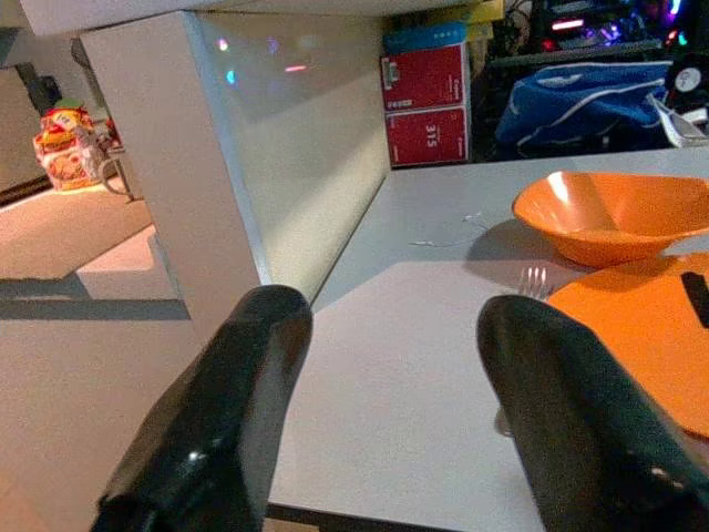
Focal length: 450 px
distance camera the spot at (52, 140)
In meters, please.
About 0.812m
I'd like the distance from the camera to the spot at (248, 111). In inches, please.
About 14.6in
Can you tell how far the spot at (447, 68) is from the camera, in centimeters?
About 77.9cm
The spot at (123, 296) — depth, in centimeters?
About 44.5cm
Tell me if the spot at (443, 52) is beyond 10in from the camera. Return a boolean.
True
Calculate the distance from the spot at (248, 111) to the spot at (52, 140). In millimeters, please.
About 649mm
